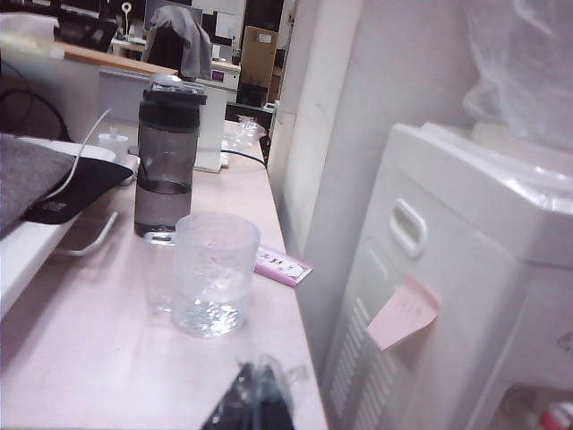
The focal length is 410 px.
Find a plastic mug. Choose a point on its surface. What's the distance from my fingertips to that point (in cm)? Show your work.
Where the fingertips would meet: at (254, 379), depth ≈ 9.5 cm
Plastic mug: at (213, 273), depth ≈ 37.0 cm
Forward = object depth - fingertip depth = 37.0 - 9.5 = 27.5 cm
Right of the fingertips ≈ -6.4 cm
Down from the fingertips ≈ 1.5 cm
Distance = √(forward² + right² + down²) = √(27.5² + (-6.4)² + 1.5²) = 28.3 cm
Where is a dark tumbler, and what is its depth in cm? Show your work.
Pixel: (168, 152)
Opposite edges: (154, 232), (175, 81)
Size in pixels = √((175 - 154)² + (232 - 81)²) = 152 px
Physical size ≈ 20.0 cm
Distance = focal length · physical size / size in pixels = 410 · 20.0 / 152 = 53.9 cm
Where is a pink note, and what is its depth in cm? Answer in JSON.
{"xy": [403, 313], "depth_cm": 40.6}
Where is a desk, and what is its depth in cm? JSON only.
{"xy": [108, 377], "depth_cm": 32.7}
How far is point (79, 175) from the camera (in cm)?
52.3
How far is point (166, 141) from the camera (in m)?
0.505
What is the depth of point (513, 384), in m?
0.319
